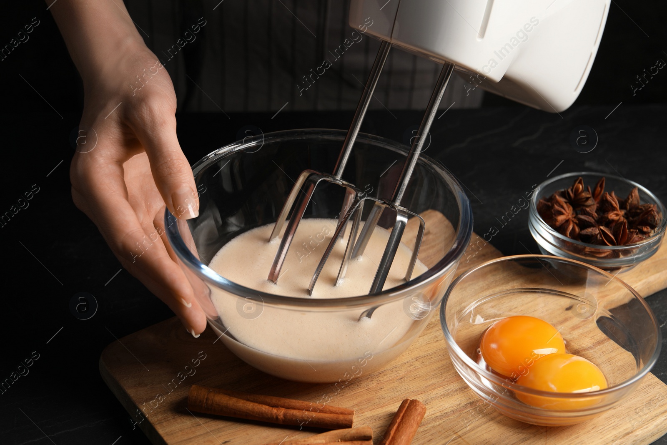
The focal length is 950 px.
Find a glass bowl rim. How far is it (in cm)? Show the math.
Position in the image: (327, 301)
Edge pixels: (166, 227), (471, 235)
Apparent size = √((471 − 166)² + (235 − 227)²) = 305 px
Physical size ≈ 17.2 cm
Depth = focal length × physical size ÷ apparent size = 950 × 17.2 ÷ 305 = 53.6 cm
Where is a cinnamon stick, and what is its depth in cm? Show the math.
Position in the image: (265, 409)
Edge pixels: (187, 397), (352, 422)
Apparent size = √((352 − 187)² + (422 − 397)²) = 167 px
Physical size ≈ 9.7 cm
Depth = focal length × physical size ÷ apparent size = 950 × 9.7 ÷ 167 = 55.2 cm
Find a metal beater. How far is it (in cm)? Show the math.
Position in the image: (360, 194)
Edge pixels: (310, 293), (444, 64)
Apparent size = √((444 − 310)² + (293 − 64)²) = 265 px
Physical size ≈ 16.5 cm
Depth = focal length × physical size ÷ apparent size = 950 × 16.5 ÷ 265 = 59.2 cm
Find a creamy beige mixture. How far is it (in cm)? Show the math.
Position in the image: (307, 328)
Edge pixels: (211, 294), (413, 320)
Apparent size = √((413 − 211)² + (320 − 294)²) = 204 px
Physical size ≈ 11.9 cm
Depth = focal length × physical size ÷ apparent size = 950 × 11.9 ÷ 204 = 55.4 cm
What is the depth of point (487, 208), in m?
0.783
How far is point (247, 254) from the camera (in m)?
0.615
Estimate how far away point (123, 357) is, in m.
0.592
